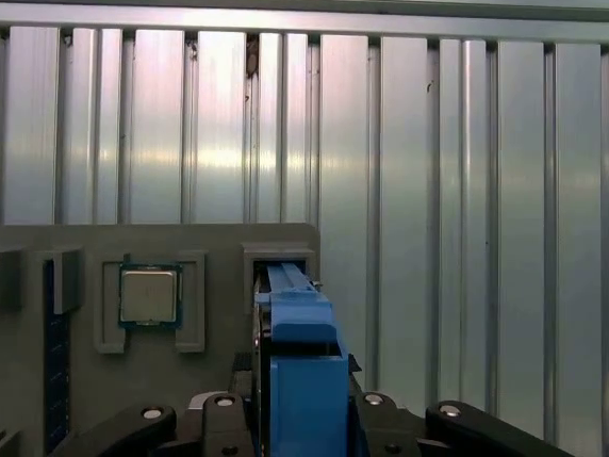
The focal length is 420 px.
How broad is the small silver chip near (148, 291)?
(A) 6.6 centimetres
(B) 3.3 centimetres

B

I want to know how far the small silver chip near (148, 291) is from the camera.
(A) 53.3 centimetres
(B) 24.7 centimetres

B

